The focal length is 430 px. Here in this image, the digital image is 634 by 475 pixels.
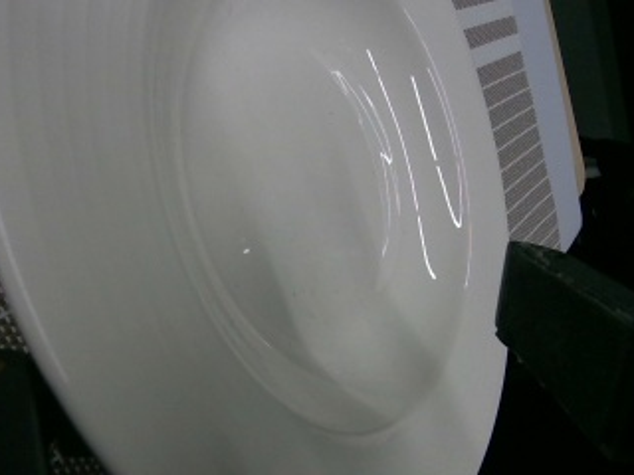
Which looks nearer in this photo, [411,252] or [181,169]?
[181,169]

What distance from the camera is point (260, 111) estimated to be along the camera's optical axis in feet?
0.403

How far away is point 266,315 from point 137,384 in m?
0.048

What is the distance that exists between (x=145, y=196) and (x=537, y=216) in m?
0.286

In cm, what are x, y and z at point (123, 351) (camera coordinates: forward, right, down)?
(6.9, -3.2, 1.9)

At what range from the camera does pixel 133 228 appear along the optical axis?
0.075 meters

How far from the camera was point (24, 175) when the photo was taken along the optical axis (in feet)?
0.197

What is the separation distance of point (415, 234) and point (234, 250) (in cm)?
9.0

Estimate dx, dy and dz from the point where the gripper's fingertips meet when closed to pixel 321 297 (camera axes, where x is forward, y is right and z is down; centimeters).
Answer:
(2.4, -0.2, 1.3)

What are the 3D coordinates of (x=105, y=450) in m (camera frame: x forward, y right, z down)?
(0.060, -0.030, 0.030)

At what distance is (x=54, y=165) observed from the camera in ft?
0.209

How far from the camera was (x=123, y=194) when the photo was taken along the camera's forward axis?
74 millimetres

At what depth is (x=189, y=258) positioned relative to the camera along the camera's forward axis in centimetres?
9.5

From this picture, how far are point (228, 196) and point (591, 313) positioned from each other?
0.081 meters

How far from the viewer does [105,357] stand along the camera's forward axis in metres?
0.066

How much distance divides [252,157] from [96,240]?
5.8 centimetres

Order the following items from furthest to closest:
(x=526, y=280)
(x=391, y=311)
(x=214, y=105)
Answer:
(x=391, y=311)
(x=214, y=105)
(x=526, y=280)

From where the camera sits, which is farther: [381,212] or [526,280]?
[381,212]

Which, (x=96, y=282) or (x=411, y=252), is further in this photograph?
(x=411, y=252)

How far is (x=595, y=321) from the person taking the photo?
0.069 m

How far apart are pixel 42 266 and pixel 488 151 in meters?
0.178

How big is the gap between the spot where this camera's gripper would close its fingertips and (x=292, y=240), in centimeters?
2.1

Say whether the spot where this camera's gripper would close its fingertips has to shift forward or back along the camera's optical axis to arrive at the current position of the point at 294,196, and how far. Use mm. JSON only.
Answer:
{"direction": "forward", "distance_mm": 20}

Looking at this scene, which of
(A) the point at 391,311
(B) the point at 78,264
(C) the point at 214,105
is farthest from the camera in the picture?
(A) the point at 391,311

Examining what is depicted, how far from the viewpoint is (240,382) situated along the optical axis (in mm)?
88

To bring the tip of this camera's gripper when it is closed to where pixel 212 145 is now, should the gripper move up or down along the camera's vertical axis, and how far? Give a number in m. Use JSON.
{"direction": "up", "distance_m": 0.029}

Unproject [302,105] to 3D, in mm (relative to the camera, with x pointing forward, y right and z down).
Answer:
(139, -5, -43)
